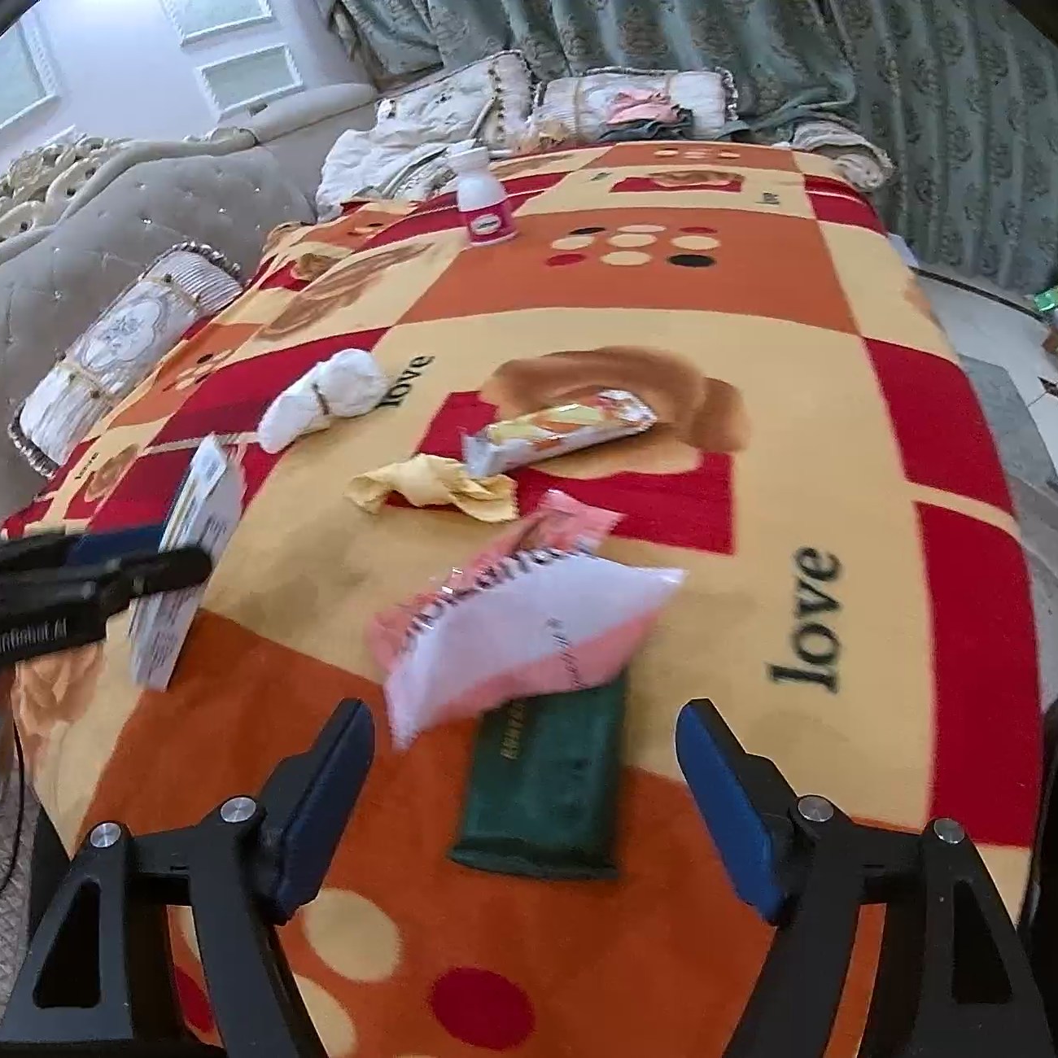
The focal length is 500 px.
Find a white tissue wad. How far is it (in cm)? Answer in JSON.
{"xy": [323, 400], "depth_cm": 27.8}
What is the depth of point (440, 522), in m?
0.220
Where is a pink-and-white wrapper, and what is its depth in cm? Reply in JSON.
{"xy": [522, 627], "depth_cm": 13.5}
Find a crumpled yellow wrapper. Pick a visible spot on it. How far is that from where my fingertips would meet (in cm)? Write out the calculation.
Where the fingertips would meet: at (521, 716), depth ≈ 12.9 cm
Crumpled yellow wrapper: at (433, 489), depth ≈ 21.6 cm
Forward = object depth − fingertip depth = 21.6 − 12.9 = 8.7 cm
Right of the fingertips ≈ -3.8 cm
Down from the fingertips ≈ -7.5 cm
Distance = √(forward² + right² + down²) = √(8.7² + (-3.8)² + (-7.5)²) = 12.1 cm
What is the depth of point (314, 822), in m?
0.076
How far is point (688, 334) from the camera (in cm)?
25.7
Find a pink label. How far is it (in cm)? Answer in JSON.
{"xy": [486, 204], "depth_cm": 39.1}
